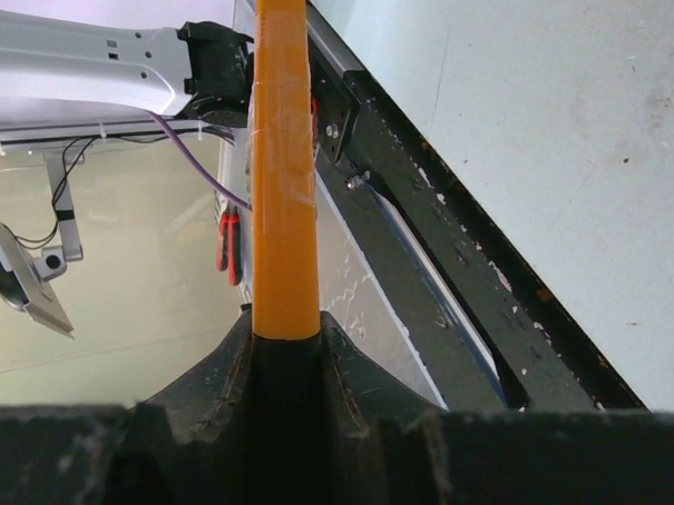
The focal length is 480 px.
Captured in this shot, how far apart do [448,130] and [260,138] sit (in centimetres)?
25.0

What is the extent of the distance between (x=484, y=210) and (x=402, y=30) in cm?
15.3

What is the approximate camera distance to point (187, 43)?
0.411m

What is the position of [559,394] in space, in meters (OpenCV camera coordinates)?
(0.126, 0.081, 0.285)

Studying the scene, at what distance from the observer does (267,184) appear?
0.111 metres

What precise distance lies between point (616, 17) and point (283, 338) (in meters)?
0.225

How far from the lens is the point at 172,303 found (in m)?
1.581

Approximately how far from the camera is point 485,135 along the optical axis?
1.022 ft

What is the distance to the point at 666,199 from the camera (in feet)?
0.729

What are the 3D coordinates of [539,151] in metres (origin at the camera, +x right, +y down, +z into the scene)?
(0.111, -0.056, 0.276)

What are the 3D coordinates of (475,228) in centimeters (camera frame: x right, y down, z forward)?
(9.3, -1.6, 33.7)

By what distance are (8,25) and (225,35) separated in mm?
177

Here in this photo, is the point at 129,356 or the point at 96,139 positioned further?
the point at 129,356

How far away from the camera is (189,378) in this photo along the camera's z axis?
0.283 ft

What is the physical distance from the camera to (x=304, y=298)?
0.347ft

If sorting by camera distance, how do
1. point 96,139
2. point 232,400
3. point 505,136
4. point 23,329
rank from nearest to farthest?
point 232,400, point 505,136, point 96,139, point 23,329

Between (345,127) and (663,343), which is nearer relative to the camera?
(663,343)

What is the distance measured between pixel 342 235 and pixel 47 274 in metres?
0.592

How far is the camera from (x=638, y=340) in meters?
0.242

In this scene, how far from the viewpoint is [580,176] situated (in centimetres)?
25.7

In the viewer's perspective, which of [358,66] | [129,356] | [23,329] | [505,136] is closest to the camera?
[505,136]

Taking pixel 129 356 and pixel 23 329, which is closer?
pixel 23 329

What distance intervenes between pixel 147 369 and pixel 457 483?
5.819ft
